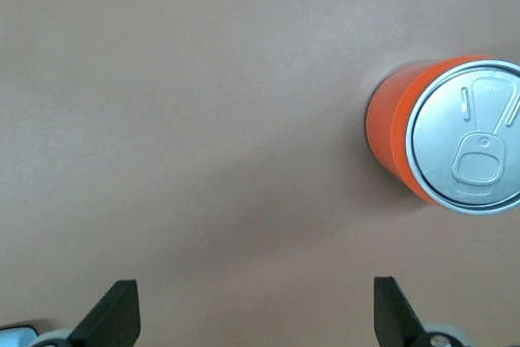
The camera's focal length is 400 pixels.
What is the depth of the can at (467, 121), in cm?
41.8
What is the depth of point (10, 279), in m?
0.68
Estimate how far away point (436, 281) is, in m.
0.65
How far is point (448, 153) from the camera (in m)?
0.43
